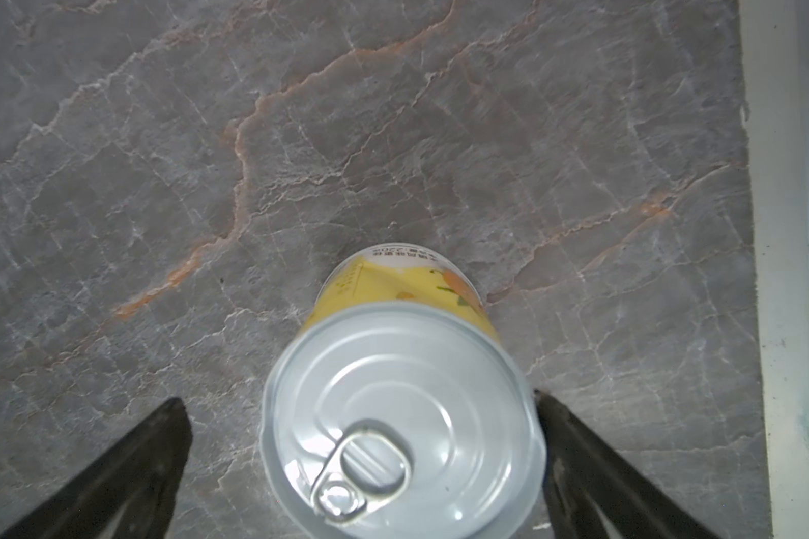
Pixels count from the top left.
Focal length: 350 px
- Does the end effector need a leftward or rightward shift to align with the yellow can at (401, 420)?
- right
